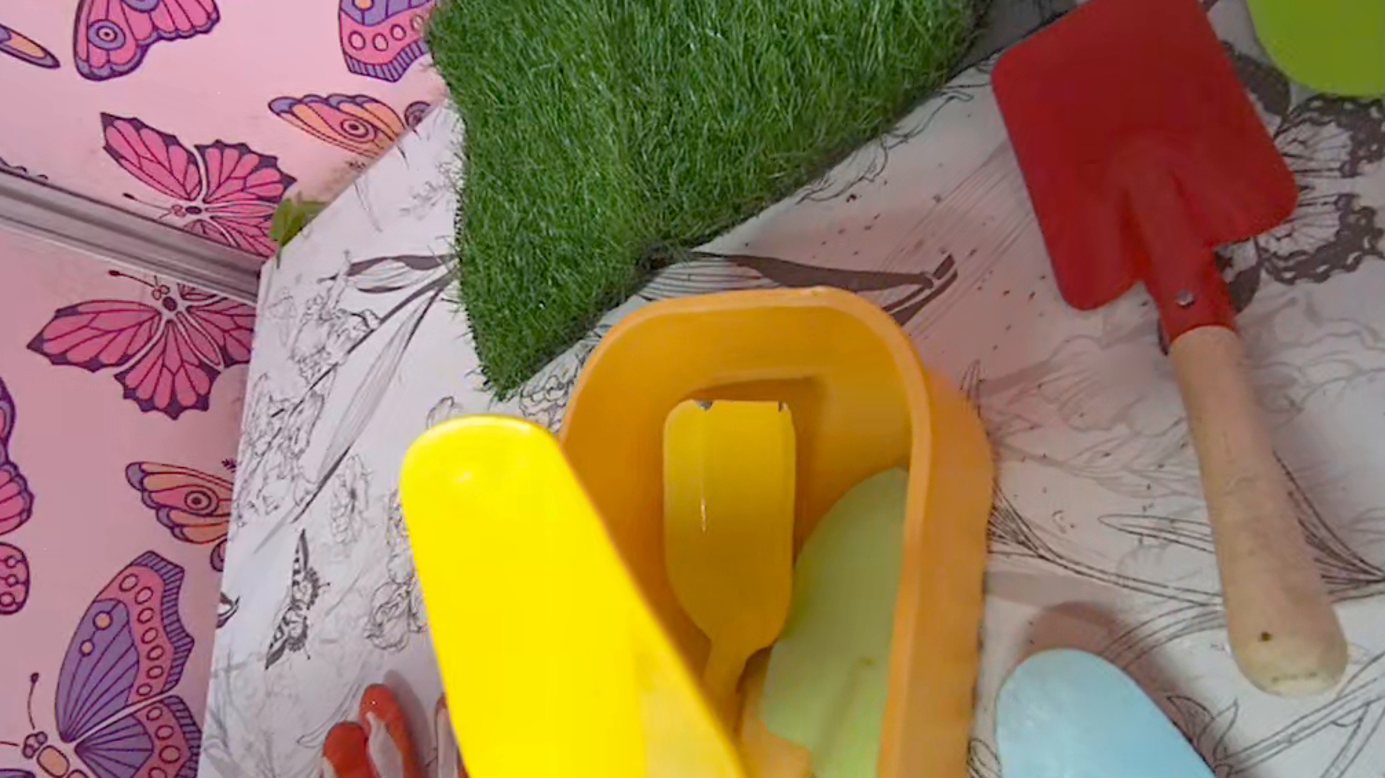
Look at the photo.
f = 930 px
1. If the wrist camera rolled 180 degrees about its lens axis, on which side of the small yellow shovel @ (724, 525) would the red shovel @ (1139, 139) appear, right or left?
left
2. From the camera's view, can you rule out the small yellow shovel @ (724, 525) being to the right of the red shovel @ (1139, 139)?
yes
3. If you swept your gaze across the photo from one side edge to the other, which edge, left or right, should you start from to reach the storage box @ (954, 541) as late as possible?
left
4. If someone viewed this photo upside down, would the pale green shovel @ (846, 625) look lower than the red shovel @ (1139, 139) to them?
no
